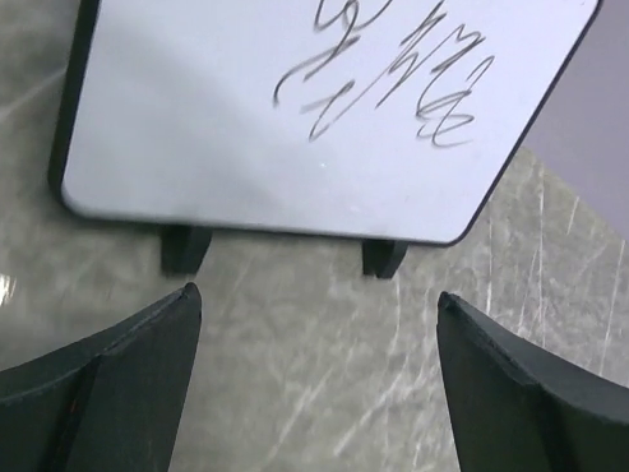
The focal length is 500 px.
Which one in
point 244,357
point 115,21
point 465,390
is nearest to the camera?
point 465,390

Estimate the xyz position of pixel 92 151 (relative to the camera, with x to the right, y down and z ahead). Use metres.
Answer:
(-0.094, -0.036, 0.215)

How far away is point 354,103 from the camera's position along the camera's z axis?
10.63 inches

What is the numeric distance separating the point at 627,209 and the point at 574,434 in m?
0.674

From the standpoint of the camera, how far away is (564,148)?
529 mm

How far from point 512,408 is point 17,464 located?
75mm

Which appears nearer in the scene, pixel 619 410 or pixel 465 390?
pixel 619 410

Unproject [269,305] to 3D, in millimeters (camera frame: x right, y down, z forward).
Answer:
(-28, 44, 314)

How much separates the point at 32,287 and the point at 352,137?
17.9cm

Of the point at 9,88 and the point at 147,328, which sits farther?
the point at 9,88

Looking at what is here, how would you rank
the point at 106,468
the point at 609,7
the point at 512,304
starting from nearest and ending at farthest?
the point at 106,468, the point at 609,7, the point at 512,304

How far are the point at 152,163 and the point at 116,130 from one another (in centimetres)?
2.2

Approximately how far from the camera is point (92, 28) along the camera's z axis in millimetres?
190

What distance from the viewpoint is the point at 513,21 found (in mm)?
293

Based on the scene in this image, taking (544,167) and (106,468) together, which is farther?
(544,167)

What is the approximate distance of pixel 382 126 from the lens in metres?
0.290

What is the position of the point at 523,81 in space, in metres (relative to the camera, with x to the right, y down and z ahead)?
(0.141, -0.104, 0.329)

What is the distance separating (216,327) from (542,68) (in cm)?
27.2

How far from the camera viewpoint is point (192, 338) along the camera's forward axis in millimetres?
142

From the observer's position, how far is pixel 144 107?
21.6 centimetres

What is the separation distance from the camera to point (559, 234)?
0.567 metres

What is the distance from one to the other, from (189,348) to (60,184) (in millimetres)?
118

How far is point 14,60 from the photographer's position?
0.243 metres
